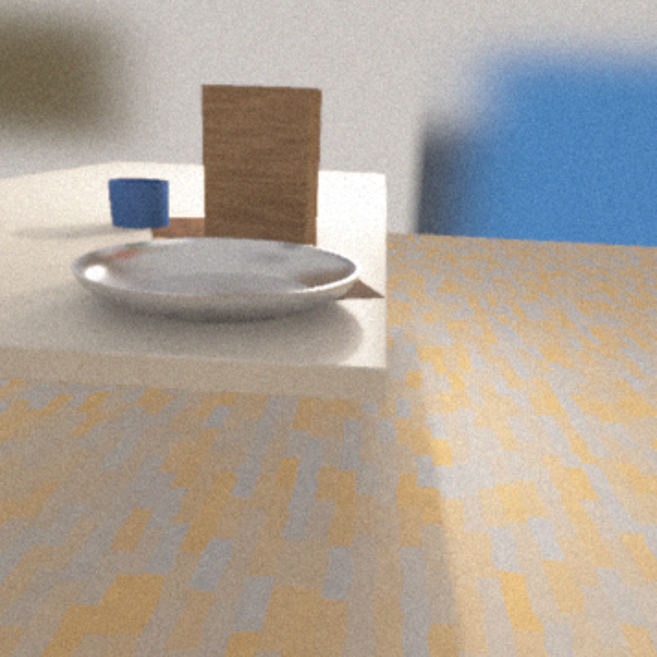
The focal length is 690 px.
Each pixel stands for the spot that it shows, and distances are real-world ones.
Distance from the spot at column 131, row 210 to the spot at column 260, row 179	26.0 cm
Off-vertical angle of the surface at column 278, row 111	0°
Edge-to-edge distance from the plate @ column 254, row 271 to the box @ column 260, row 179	9.9 cm
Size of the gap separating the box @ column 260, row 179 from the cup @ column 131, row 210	13.8 cm
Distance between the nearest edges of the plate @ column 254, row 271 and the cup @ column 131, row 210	29.2 cm
